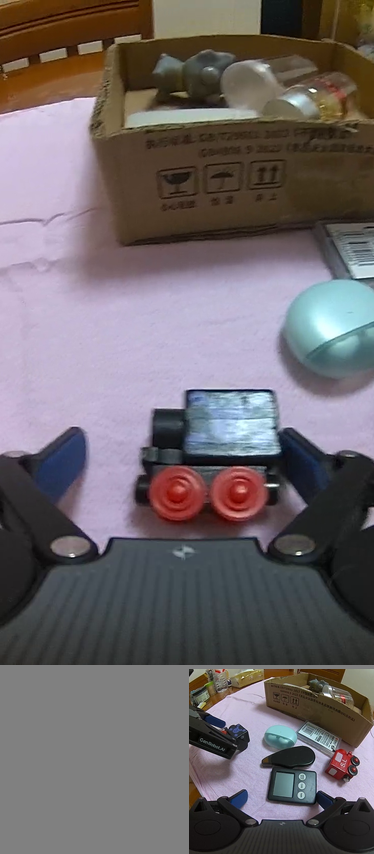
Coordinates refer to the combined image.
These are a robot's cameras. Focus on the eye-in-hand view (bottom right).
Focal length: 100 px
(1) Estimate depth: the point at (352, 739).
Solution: 17.5 centimeters
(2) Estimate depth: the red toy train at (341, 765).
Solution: 14.0 centimeters
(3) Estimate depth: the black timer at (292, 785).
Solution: 14.6 centimeters
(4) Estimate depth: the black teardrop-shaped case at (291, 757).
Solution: 16.4 centimeters
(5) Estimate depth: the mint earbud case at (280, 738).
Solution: 17.4 centimeters
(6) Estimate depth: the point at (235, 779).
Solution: 15.7 centimeters
